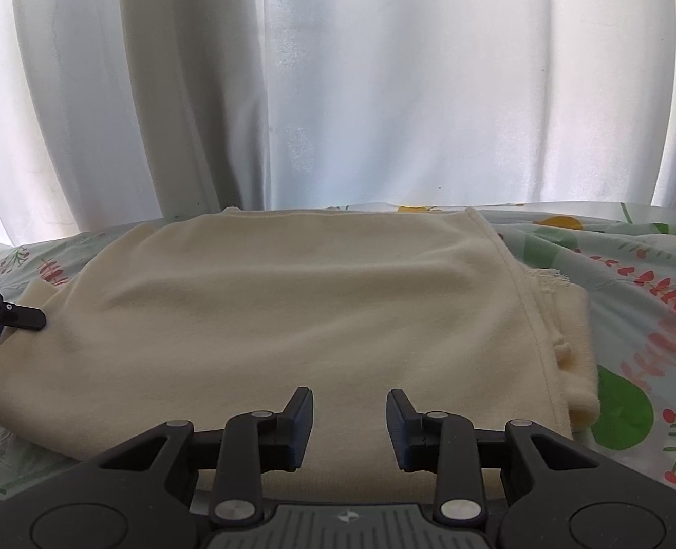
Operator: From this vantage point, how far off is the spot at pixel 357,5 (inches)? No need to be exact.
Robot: 13
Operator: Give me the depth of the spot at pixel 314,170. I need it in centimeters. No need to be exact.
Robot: 45
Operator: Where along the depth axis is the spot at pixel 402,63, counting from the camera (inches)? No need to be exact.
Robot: 14
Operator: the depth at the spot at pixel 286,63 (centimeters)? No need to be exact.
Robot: 37
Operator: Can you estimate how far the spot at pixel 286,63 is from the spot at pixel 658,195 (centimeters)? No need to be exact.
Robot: 50
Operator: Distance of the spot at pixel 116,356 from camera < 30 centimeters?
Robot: Yes.
